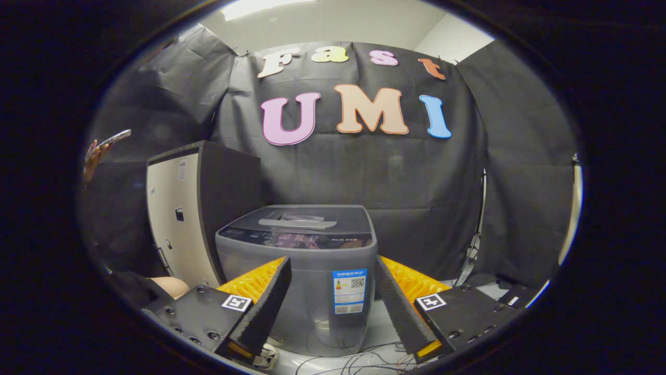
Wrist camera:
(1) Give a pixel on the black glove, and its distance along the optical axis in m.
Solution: The camera can't see the black glove from here.
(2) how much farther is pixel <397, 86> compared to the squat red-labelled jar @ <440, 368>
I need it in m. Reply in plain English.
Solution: I can't spot any squat red-labelled jar.
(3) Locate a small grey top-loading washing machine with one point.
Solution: <307, 260>
